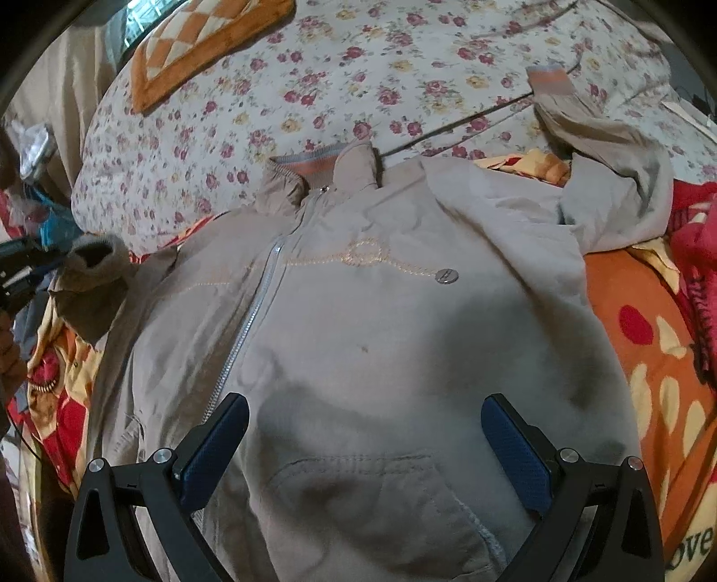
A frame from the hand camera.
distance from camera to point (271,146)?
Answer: 32.9 cm
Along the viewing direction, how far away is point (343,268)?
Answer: 20.1 cm
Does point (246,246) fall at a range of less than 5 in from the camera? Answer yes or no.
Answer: no
